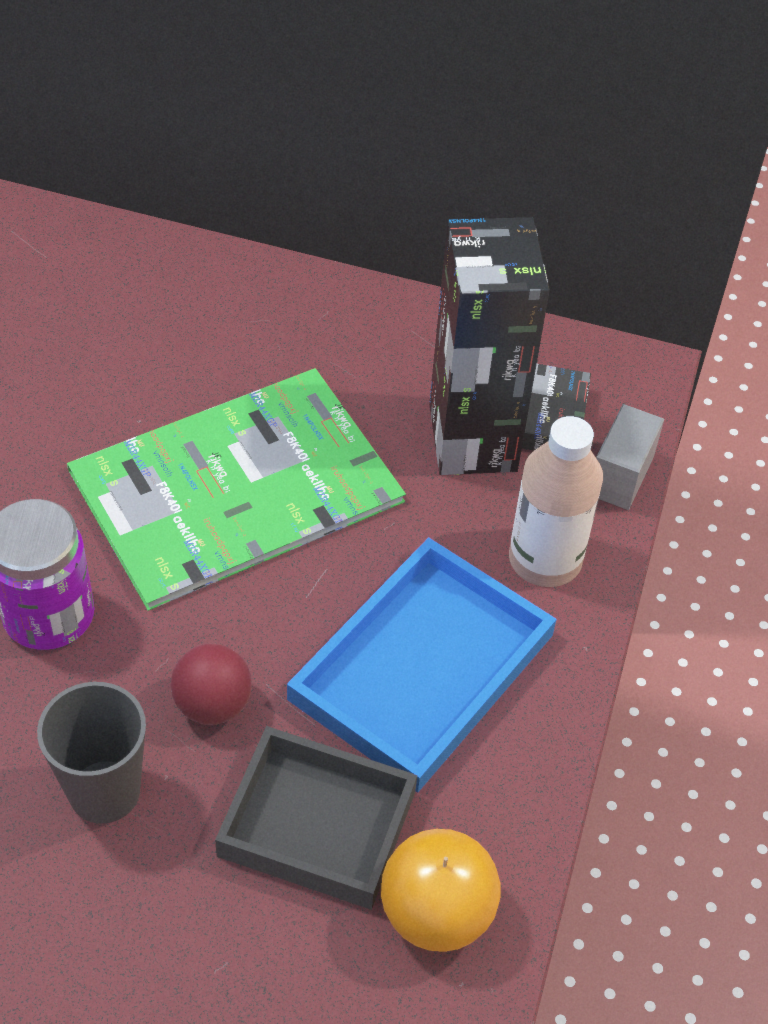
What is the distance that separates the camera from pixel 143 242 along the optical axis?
1420 millimetres

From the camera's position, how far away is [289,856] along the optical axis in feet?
3.48

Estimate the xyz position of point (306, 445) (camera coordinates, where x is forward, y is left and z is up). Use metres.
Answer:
(1.270, 0.062, 0.053)

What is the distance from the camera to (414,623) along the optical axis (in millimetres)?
1179

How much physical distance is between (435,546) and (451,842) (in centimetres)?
26.9

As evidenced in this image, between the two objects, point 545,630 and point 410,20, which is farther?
point 410,20

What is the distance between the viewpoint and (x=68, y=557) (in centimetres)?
108.9

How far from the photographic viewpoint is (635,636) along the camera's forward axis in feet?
6.59

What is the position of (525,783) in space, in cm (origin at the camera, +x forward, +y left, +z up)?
(110.5, -9.9, -18.9)

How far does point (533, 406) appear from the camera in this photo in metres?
1.29

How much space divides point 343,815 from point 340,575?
0.20m

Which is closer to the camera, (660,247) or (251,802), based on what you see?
(251,802)

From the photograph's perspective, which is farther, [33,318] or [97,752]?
[33,318]

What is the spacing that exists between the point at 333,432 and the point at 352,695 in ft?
0.80

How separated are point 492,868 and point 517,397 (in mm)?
372

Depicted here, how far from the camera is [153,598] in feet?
3.85

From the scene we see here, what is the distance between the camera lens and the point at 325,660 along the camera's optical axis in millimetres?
1138
